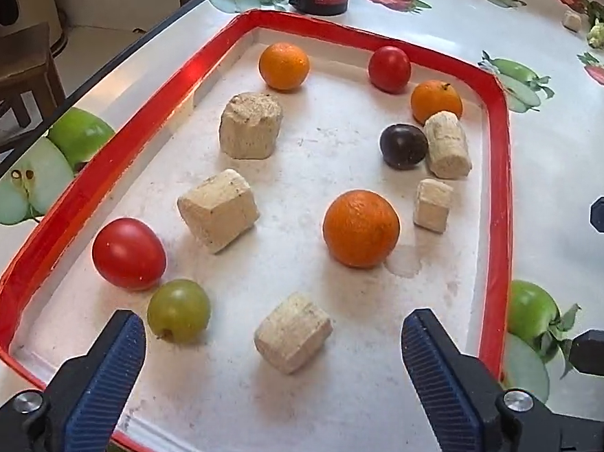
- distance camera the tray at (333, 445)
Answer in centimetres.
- About 14.8 centimetres from the camera.
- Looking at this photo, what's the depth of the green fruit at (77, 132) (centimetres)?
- Maybe 23.6 centimetres.
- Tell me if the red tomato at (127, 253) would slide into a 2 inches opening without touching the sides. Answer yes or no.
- yes
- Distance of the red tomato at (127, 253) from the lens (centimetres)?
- Somewhere near 17.4 centimetres.
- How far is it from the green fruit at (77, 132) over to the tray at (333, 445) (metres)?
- 0.218 metres
